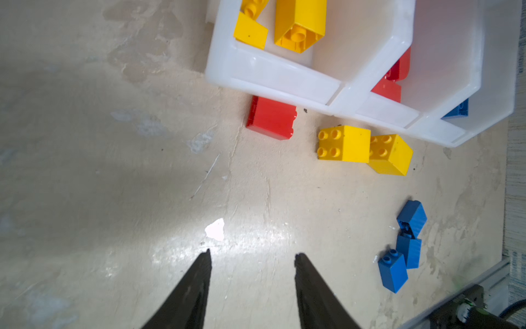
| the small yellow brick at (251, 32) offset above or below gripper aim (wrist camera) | up by 4 inches |
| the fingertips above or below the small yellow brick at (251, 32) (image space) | below |
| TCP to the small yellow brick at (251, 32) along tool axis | 4 inches |
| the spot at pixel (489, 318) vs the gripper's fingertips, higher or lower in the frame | lower |
